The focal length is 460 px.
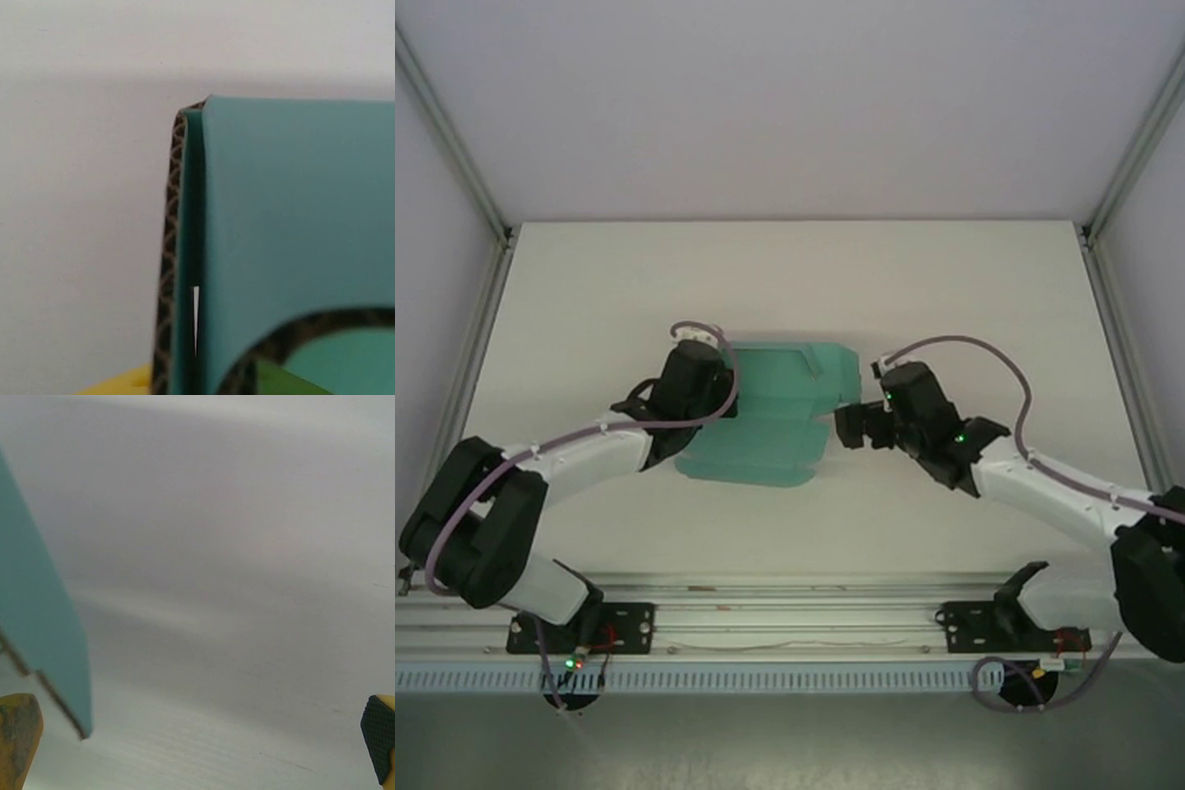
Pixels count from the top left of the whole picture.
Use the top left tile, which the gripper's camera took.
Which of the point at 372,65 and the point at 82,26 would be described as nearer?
the point at 82,26

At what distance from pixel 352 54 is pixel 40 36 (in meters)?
0.168

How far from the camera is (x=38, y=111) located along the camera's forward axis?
206 millimetres

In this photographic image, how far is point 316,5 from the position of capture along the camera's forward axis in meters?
0.269

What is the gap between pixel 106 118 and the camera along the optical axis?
0.211 m

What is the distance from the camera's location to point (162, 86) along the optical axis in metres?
0.225

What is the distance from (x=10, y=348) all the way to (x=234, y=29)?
0.625 feet

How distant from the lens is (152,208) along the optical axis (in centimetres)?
19.7

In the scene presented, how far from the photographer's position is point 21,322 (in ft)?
0.553

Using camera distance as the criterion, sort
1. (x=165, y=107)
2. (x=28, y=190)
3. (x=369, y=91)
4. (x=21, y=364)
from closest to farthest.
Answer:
(x=21, y=364)
(x=28, y=190)
(x=165, y=107)
(x=369, y=91)

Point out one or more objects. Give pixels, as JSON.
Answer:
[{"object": "box", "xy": [383, 234]}]

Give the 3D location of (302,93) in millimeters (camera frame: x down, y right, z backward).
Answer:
(-54, 55, -239)

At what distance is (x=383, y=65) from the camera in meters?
0.258

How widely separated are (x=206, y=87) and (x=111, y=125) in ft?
0.172

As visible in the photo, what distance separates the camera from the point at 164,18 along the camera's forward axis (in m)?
0.243

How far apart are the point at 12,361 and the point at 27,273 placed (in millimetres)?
33

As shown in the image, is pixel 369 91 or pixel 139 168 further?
pixel 369 91

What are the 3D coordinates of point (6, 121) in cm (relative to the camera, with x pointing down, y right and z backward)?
(-3.4, -8.5, -20.2)
